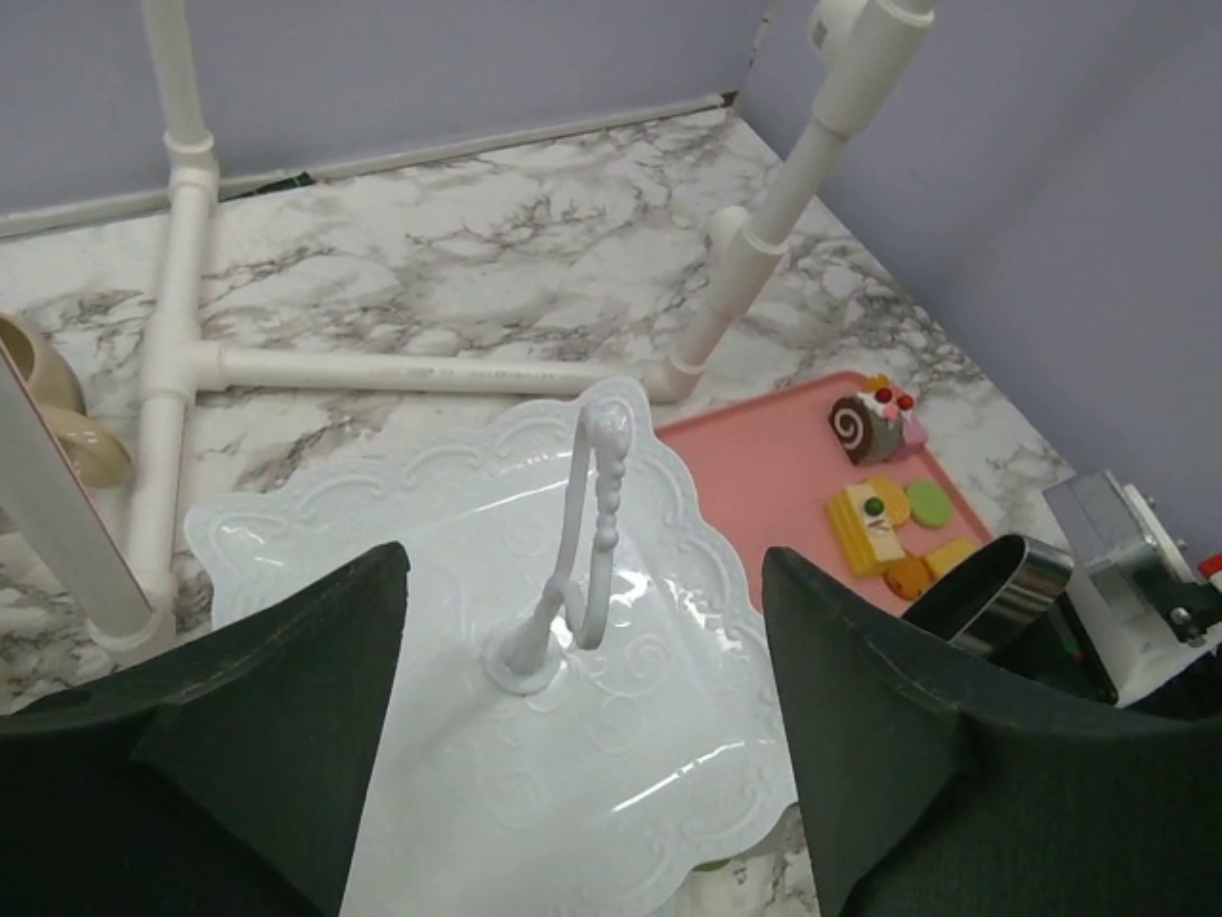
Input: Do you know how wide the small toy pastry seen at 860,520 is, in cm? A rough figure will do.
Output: Close to 4 cm.
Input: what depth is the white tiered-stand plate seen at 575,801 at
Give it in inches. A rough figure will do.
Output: About 8 in from the camera.
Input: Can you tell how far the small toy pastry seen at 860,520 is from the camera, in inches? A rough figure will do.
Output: 22 in or so.
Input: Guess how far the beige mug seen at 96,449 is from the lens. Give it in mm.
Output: It's about 399 mm away.
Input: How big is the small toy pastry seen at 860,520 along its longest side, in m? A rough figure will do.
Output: It's 0.07 m long.
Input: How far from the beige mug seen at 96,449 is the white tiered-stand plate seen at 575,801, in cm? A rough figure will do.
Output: Close to 35 cm.
